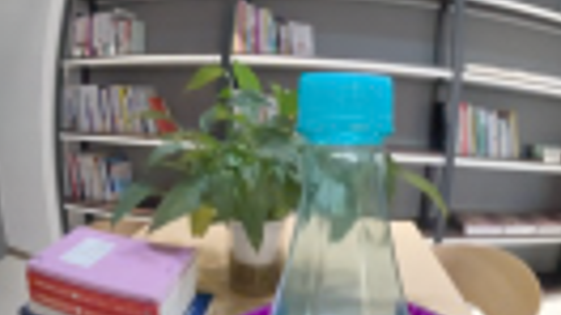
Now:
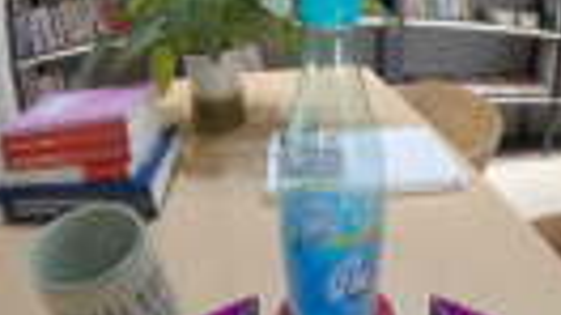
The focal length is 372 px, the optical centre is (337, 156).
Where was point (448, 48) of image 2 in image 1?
[494, 186]
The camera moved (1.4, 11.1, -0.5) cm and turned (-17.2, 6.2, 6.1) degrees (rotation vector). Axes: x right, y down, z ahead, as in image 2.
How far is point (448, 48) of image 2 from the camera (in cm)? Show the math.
Same point in image 1: (494, 186)
Lens distortion: too large to triangulate
Depth ≈ 216.6 cm
